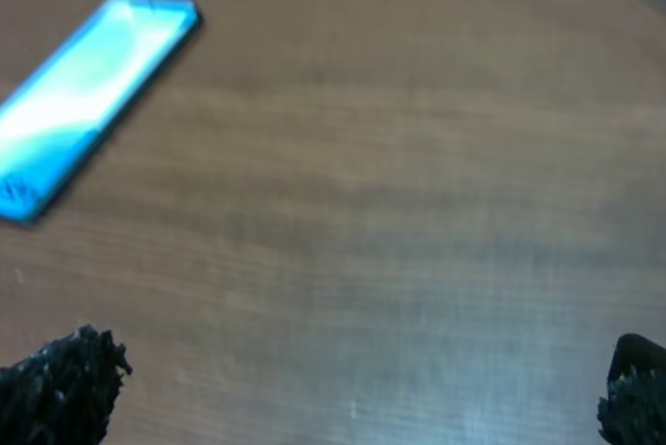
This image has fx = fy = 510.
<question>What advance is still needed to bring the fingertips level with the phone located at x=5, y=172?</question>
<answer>15.0 centimeters</answer>
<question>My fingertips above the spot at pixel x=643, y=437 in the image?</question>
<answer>yes</answer>
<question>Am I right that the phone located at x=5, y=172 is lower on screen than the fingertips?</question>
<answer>no</answer>
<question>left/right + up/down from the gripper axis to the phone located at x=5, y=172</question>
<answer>left 17.8 centimeters, down 3.1 centimeters</answer>
